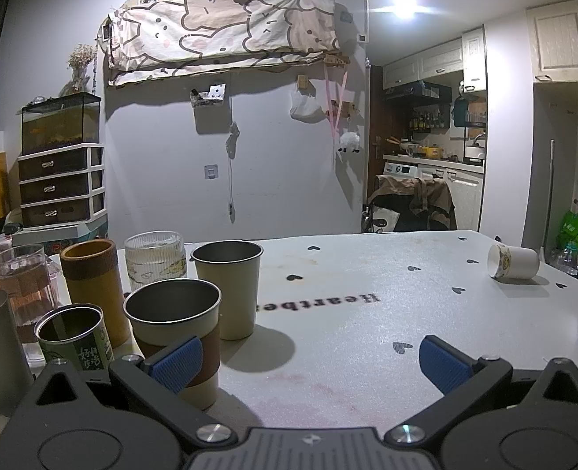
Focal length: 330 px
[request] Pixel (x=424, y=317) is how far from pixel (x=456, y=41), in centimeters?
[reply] approx 261.0 cm
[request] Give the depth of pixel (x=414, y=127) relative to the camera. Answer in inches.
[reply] 135.7 in, roughly.
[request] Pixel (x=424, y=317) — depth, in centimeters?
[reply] I'd say 42.3 cm.
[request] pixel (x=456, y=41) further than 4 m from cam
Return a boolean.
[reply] false
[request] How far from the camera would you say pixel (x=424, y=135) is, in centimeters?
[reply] Estimated at 332.9 cm.
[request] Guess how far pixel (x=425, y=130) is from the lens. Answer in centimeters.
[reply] It's 330.7 cm away.
